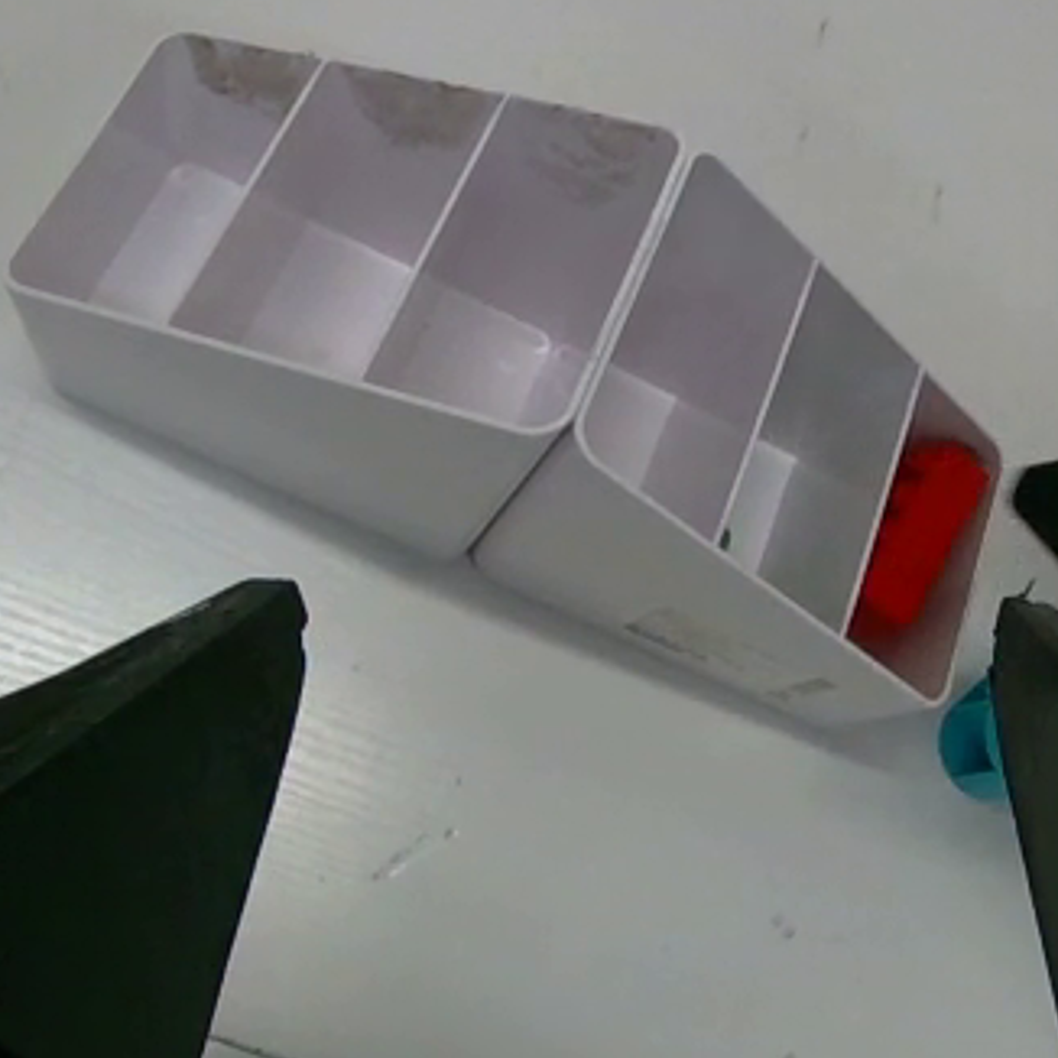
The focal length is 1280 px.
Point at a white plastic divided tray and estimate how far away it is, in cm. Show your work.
Pixel: (335, 274)
Opposite edges: (94, 143), (593, 364)
Apparent span = √((593 − 94)² + (364 − 143)²) = 546 px
Actual span ≈ 16.6 cm
Depth = focal length × actual span ÷ apparent span = 1280 × 16.6 ÷ 546 = 38.9 cm
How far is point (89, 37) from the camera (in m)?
0.422
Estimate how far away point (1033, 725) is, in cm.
13.0
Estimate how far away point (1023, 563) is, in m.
0.496
